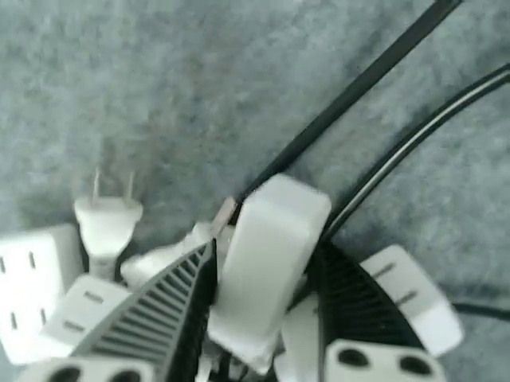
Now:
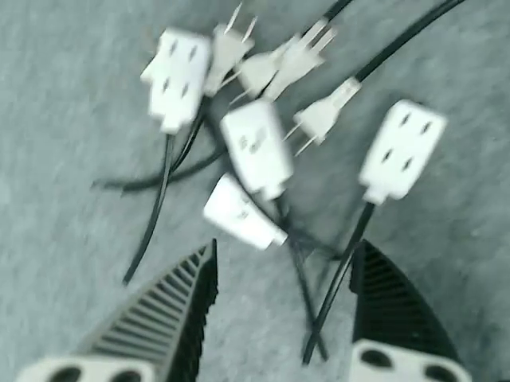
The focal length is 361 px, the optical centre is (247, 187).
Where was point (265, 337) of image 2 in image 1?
out of view
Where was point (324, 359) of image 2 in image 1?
out of view
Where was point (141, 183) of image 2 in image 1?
out of view
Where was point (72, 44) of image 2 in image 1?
out of view
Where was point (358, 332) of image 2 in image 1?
on the gripper
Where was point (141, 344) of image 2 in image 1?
on the gripper
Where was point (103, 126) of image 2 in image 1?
out of view
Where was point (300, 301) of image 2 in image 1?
out of view
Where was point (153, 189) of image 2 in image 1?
out of view
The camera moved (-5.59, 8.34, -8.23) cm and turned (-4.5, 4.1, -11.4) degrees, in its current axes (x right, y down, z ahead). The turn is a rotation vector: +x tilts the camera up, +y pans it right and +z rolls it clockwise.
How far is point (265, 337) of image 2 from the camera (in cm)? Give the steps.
In image 1: out of view, so can't triangulate
Depth by eye: about 26.6 cm
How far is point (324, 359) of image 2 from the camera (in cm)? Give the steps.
In image 1: out of view, so can't triangulate
Depth by eye: about 25.7 cm
